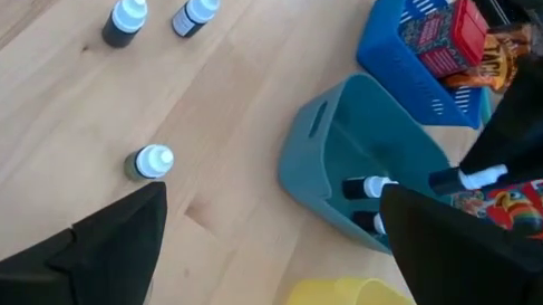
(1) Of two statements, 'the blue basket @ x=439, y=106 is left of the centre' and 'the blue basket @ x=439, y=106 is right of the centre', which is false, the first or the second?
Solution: The first
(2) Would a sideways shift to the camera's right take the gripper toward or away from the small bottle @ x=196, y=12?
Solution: Away from
